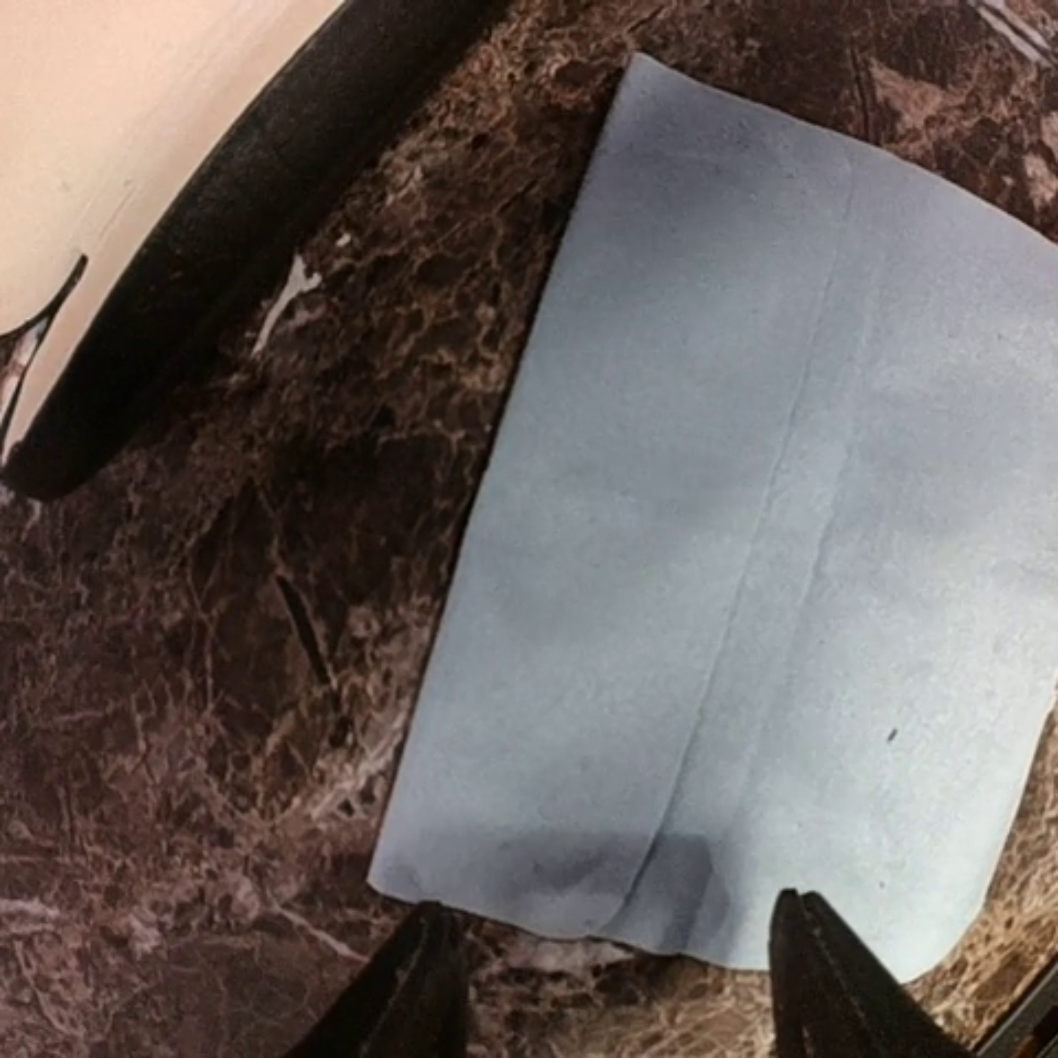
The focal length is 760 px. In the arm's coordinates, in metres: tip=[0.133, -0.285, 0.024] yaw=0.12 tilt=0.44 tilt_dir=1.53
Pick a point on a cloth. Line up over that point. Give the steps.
Cloth: pixel (746, 660)
Going straight down, the gripper lands at: (613, 887)
Offset right in the image ≈ 0.019 m
Offset up in the image ≈ 0.035 m
Image right, in the arm's axes = (cos(yaw), sin(yaw)) = (cos(0.12), sin(0.12)) = (0.993, 0.120)
Image up, in the arm's axes = (-sin(yaw), cos(yaw)) = (-0.120, 0.993)
Move = offset right * image right + offset up * image up = 0.019 * (0.993, 0.120) + 0.035 * (-0.120, 0.993) = (0.015, 0.037) m
New position = tip + move = (0.133, -0.285) + (0.015, 0.037) = (0.148, -0.248) m
Distance to move = sqrt(0.015^2 + 0.037^2) = 0.040 m
Already lined up (within 0.02 m)? 0.040 >= 0.02, so no
